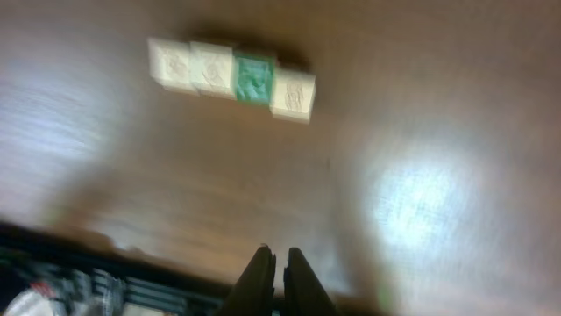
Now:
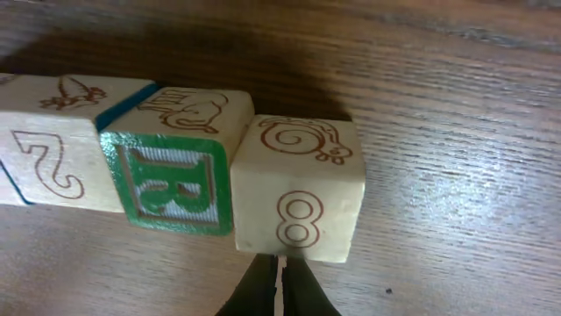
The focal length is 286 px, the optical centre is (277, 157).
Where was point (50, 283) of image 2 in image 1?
[157, 158]
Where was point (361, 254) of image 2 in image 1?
[315, 142]
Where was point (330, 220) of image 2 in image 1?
[304, 101]
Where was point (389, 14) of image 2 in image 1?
[327, 46]
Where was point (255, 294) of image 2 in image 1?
on the gripper
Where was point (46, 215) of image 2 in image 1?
[176, 115]
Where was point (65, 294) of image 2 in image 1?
[162, 167]
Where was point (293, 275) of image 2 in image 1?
on the gripper
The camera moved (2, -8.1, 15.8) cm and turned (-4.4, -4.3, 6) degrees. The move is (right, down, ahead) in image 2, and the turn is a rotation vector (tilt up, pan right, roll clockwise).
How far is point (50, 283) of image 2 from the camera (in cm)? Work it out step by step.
Match in image 1: (157, 158)
Lens distortion: small
Without the rotation = (157, 158) rotated by (4.4, 4.3, -6) degrees = (181, 147)
Shift in y = 147 - 283 = -136 px
Pixels from centre = 147 - 157 = -10 px
Depth = (focal length * move down - pixels from centre * move ahead) / shift = (286 * (-8.1) - (-10) * 15.8) / (-136) = (-2316.6 - (-158)) / (-136) = -2158.6 / (-136) = 15.9 cm
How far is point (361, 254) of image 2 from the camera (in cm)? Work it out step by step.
Match in image 1: (315, 142)
Lens distortion: small
Without the rotation = (315, 142) rotated by (4.4, 4.3, -6) degrees = (334, 114)
Shift in y = 114 - 254 = -140 px
Pixels from centre = 114 - 157 = -43 px
Depth = (focal length * move down - pixels from centre * move ahead) / shift = (286 * (-8.1) - (-43) * 15.8) / (-140) = (-2316.6 - (-679.4)) / (-140) = -1637.2 / (-140) = 11.7 cm
